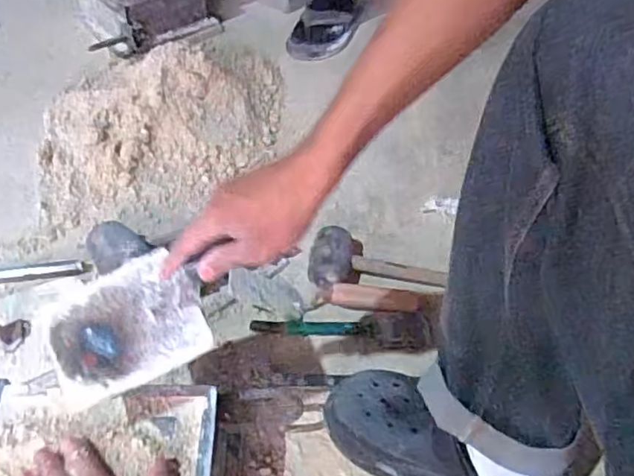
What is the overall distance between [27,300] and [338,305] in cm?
43.1

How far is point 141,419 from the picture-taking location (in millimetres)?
545

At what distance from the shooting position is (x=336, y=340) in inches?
30.74

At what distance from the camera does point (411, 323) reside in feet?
2.62

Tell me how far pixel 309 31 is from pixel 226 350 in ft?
2.52

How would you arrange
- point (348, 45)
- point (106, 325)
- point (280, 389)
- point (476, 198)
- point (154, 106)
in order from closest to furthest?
point (476, 198)
point (106, 325)
point (280, 389)
point (154, 106)
point (348, 45)

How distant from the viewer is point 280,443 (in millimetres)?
667

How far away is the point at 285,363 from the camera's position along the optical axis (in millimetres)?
747

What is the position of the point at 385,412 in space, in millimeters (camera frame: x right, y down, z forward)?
(74, 190, 632)

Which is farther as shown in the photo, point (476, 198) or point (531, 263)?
point (476, 198)

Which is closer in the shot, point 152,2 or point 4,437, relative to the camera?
point 4,437

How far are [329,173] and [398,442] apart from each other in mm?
332

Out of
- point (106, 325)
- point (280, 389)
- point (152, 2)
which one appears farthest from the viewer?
point (152, 2)

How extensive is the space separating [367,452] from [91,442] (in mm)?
286

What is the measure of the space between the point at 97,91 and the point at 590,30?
0.87m

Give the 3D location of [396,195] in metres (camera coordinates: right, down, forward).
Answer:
(0.134, -0.072, 0.981)

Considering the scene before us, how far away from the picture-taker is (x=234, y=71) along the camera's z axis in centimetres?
108.5

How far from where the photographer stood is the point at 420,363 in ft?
2.51

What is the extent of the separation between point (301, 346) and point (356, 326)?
84 millimetres

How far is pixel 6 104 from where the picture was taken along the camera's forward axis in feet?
3.55

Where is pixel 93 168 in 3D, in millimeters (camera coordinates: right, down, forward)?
(-373, -115, 933)

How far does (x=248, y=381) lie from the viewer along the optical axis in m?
0.71
